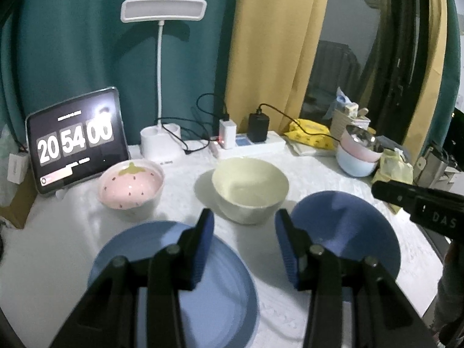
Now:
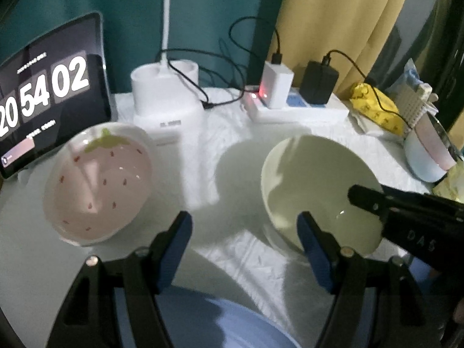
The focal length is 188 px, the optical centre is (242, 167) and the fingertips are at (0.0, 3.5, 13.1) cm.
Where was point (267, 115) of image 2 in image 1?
[225, 154]
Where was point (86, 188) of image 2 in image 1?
[119, 196]
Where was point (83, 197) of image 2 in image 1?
[116, 201]
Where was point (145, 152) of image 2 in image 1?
[156, 174]
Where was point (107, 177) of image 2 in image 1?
[131, 191]
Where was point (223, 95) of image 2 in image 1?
[197, 144]
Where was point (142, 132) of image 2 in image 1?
[154, 164]
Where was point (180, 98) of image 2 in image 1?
[171, 147]
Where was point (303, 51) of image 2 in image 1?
[244, 107]
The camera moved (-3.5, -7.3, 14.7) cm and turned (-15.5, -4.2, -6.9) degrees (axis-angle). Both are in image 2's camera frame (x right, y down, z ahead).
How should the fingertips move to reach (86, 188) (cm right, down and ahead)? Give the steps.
Same point in image 1: (119, 196)
Lens distortion: large, but it mostly cancels out here
With the camera's turn undone = (119, 196) rotated by (15.5, 4.2, 6.9) degrees = (138, 131)
Disparity in y = 131 - 188 = -57 px
Pixels from centre = 131 - 167 = -36 px
Depth = (focal length * move down - pixels from centre * move ahead) / disparity = (188 * (-7.3) - (-36) * 14.7) / (-57) = (-1372.4 - (-529.2)) / (-57) = -843.2 / (-57) = 14.8 cm
Right of the camera: about -16.7 cm
Down from the camera: about 2.3 cm
From the fingertips = (right, down, depth) - fingertips = (-16.7, 2.3, 14.8) - (0.0, 3.5, 13.1) = (-16.7, -1.2, 1.7) cm
If I closed now, would that point be between the fingertips? no
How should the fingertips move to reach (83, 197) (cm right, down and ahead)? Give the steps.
Same point in image 1: (116, 201)
Lens distortion: too large to triangulate
Depth by eye: about 13.8 cm
Right of the camera: about -16.3 cm
Down from the camera: about 3.0 cm
From the fingertips = (right, down, depth) - fingertips = (-16.3, 3.0, 13.8) - (0.0, 3.5, 13.1) = (-16.3, -0.5, 0.7) cm
If I closed now, would that point be between the fingertips? no
